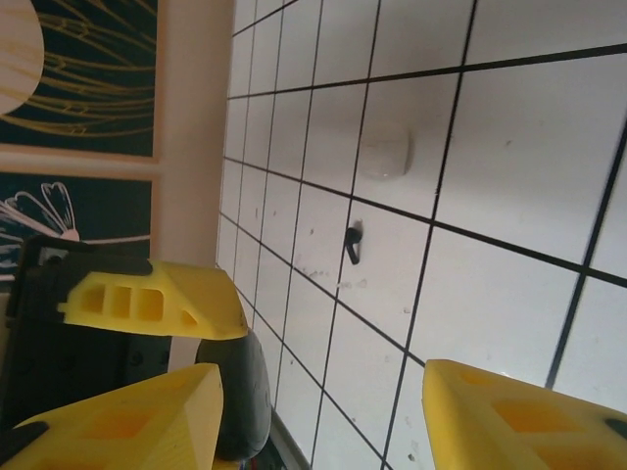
the charging case at (384,158) horizontal offset from tool tip (mm) = right 54
distance from fingertips to the earbud at (353,238) (mm) = 249
